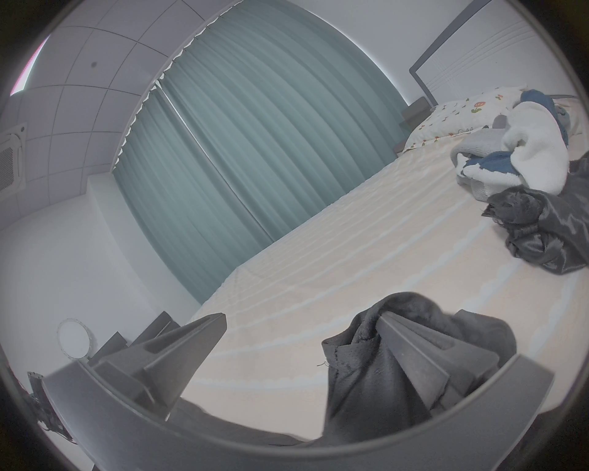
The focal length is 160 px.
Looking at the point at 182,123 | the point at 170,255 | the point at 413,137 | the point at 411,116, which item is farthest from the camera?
the point at 170,255

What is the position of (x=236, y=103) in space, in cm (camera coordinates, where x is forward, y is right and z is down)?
(112.2, -51.0, -118.0)

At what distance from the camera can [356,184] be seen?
1.234m

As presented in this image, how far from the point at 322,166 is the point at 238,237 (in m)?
1.045

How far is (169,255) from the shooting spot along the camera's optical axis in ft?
6.081

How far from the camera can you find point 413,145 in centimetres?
70.3

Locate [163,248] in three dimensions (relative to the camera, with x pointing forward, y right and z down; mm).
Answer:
(1835, -1827, 188)

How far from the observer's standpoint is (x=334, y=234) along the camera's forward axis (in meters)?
0.507

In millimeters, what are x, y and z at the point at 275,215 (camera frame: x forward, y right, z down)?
(1437, -172, -184)

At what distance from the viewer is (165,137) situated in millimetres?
1305

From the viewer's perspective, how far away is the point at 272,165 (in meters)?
1.289

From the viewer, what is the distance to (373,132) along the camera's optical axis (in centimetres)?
107.4

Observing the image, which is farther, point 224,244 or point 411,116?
point 224,244

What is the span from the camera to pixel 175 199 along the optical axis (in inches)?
60.96

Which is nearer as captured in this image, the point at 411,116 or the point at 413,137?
the point at 413,137

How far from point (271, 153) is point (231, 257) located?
114.5 cm

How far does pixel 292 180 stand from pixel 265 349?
1.258 metres

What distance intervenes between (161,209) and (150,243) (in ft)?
2.167

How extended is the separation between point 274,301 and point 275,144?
125.9cm

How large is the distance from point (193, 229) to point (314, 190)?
1403 millimetres

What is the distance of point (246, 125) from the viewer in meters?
1.190

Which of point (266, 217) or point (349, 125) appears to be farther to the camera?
point (266, 217)

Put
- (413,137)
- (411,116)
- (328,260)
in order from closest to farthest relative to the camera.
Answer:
(328,260) < (413,137) < (411,116)
